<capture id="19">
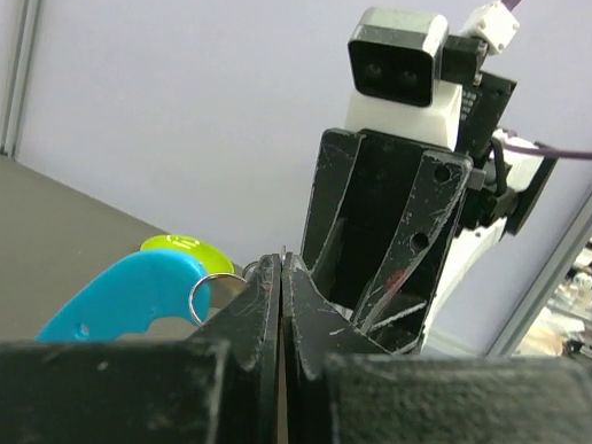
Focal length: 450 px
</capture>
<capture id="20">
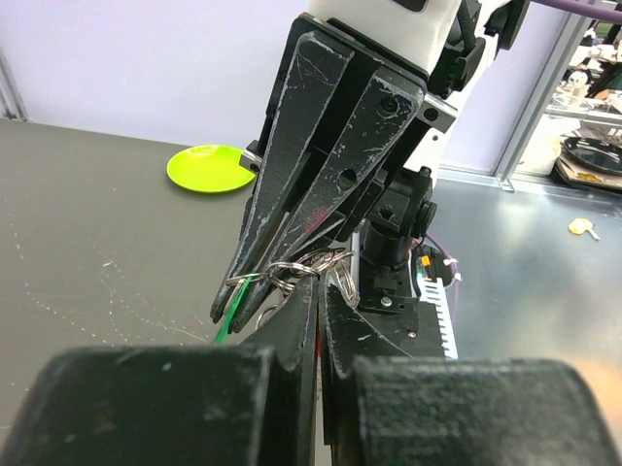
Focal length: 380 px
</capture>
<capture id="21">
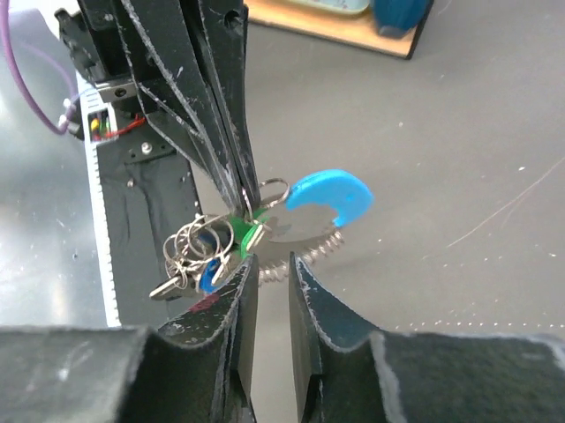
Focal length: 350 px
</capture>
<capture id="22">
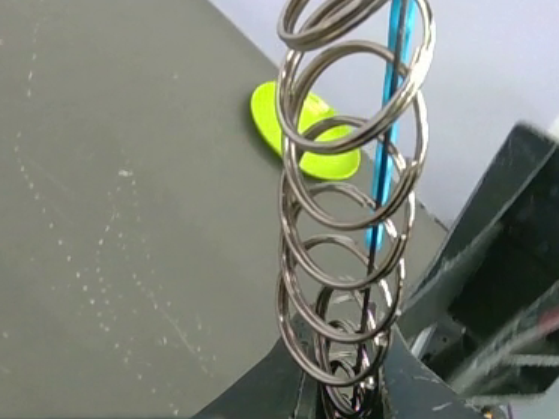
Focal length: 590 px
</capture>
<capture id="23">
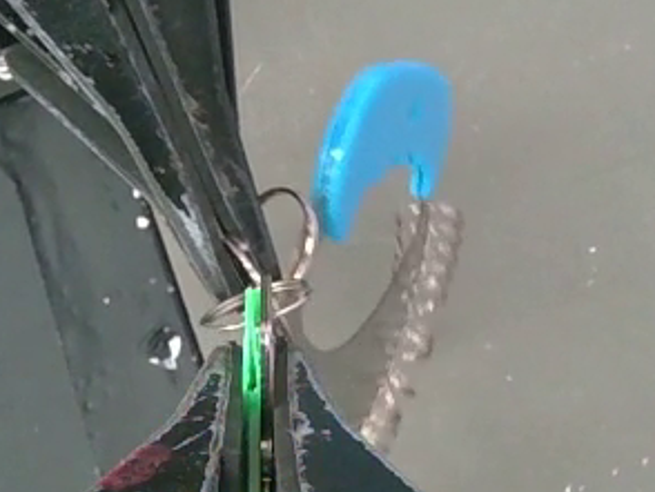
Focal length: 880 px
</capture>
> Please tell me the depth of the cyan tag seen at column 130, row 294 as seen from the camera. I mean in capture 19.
Roughly 6.4 inches from the viewpoint.
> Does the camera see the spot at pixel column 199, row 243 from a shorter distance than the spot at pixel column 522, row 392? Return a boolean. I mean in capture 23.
True
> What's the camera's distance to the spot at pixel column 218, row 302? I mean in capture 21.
Roughly 3.7 inches from the viewpoint.
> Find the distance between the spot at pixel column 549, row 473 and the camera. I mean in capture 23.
Its depth is about 15.5 inches.
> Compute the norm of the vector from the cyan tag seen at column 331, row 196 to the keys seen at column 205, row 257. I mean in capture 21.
Close to 3.0 inches.
